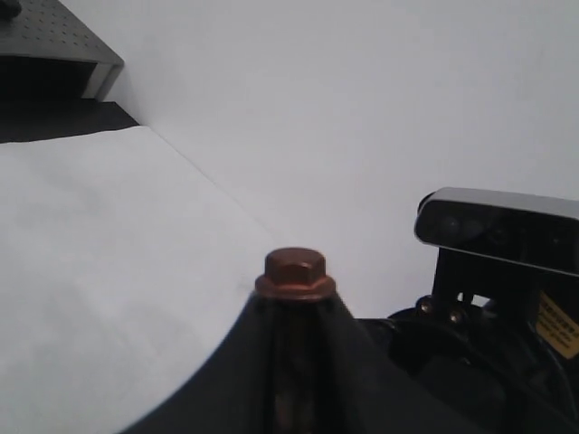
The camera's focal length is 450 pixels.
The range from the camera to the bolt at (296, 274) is 4 inches.
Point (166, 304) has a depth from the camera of 20 inches.
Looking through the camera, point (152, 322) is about 18 inches away.
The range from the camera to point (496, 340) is 8 inches.
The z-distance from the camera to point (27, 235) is 17 inches.
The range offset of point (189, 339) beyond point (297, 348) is 15 inches.
